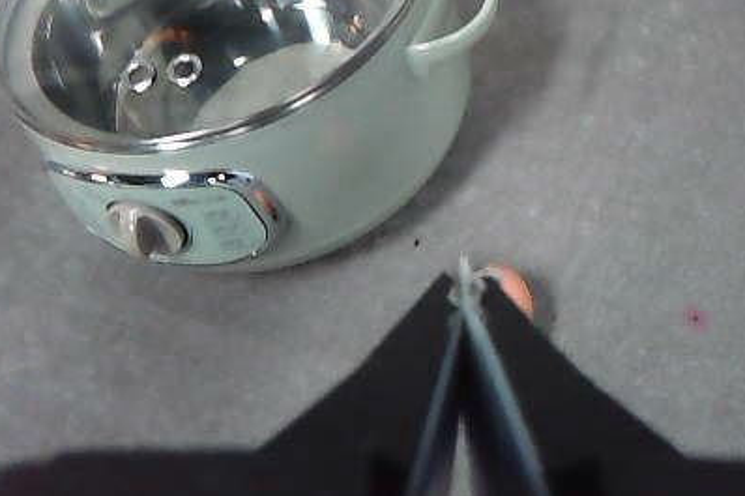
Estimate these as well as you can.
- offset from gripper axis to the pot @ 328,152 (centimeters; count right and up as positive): [-7, -9]
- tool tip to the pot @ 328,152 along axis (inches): 10
